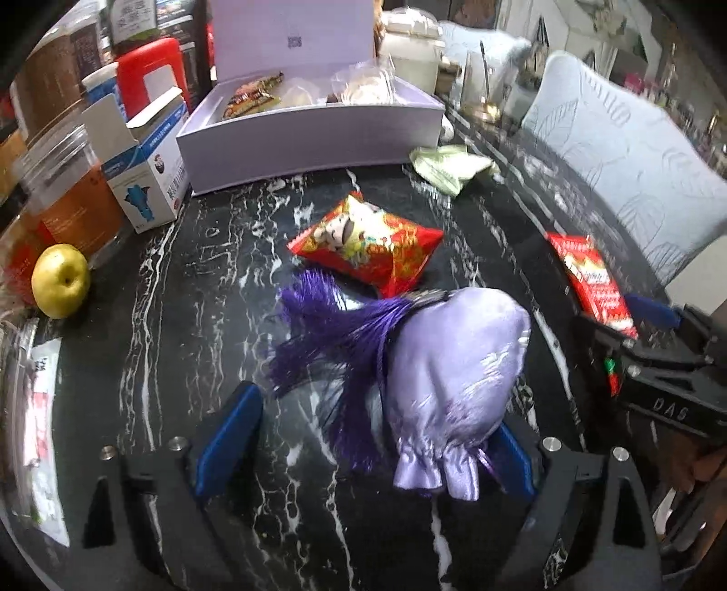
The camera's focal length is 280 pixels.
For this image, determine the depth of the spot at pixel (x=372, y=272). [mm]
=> Around 134 mm
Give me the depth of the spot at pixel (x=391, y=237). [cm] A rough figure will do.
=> Around 13 cm
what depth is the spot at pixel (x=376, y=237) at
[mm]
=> Around 128 mm
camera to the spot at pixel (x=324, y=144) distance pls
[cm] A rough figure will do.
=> Around 19 cm
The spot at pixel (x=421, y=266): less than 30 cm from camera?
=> Yes
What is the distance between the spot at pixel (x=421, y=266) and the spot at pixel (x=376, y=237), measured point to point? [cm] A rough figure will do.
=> Around 3 cm
